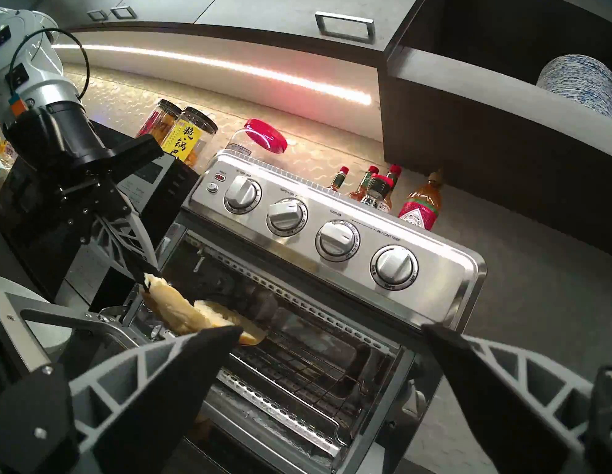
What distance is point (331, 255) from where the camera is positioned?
1.090 ft

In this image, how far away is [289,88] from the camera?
0.749 metres

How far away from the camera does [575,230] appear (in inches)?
22.07

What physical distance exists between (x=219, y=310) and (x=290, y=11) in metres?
0.561

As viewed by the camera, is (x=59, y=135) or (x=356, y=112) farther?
(x=356, y=112)

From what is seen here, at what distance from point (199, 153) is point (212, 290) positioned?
0.501 meters

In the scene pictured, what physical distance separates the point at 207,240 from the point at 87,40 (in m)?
1.194

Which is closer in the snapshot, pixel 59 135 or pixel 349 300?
pixel 59 135

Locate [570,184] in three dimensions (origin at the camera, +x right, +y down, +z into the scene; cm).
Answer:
(47.8, -10.0, 45.9)

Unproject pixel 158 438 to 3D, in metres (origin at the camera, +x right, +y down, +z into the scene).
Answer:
(-0.039, 0.052, 0.070)

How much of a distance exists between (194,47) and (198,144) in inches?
10.30

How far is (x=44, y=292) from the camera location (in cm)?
44.7

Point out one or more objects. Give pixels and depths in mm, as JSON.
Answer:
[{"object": "rack", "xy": [304, 370], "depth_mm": 352}]

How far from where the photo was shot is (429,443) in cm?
54.9

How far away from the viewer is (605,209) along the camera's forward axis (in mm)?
447

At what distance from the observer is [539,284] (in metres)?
0.590

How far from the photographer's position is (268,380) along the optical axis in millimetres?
376

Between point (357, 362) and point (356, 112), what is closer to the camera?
point (357, 362)
